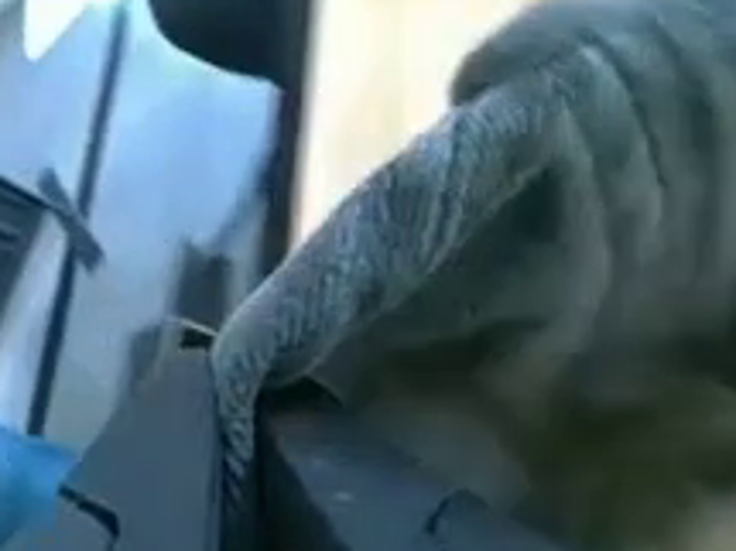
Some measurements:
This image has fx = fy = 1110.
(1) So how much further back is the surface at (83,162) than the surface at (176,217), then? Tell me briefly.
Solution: 14.5 inches farther.
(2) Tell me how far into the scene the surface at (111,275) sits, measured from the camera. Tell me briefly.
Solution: Roughly 88.8 inches from the viewpoint.
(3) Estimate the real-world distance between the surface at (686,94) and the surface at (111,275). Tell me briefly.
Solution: Just about 85.7 inches.
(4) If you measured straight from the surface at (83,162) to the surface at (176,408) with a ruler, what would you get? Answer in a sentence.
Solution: I'd say 100.4 inches.
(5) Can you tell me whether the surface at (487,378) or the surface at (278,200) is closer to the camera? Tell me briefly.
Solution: The surface at (487,378).
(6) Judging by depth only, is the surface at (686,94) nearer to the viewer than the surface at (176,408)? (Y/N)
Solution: N
